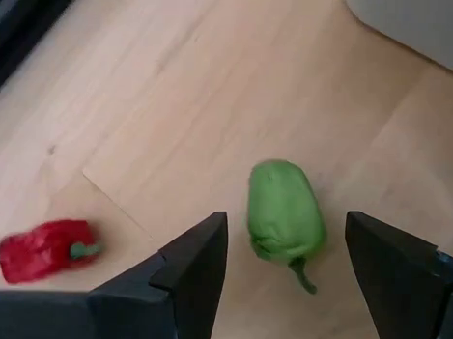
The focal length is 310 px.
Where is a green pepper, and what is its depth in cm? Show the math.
Location: (285, 216)
Edges: (248, 226), (324, 226)
Span in the image = 324 − 248 = 76 px
True span ≈ 2.5 cm
Depth = focal length × true span / span in the image = 310 × 2.5 / 76 = 10.2 cm
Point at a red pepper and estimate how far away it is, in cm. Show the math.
Location: (46, 250)
Edges: (39, 225), (54, 272)
Span in the image = √((54 − 39)² + (272 − 225)²) = 49 px
True span ≈ 1.9 cm
Depth = focal length × true span / span in the image = 310 × 1.9 / 49 = 12.0 cm
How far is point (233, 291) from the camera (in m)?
0.125
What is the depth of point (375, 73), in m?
0.131
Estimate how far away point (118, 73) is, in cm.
14.8
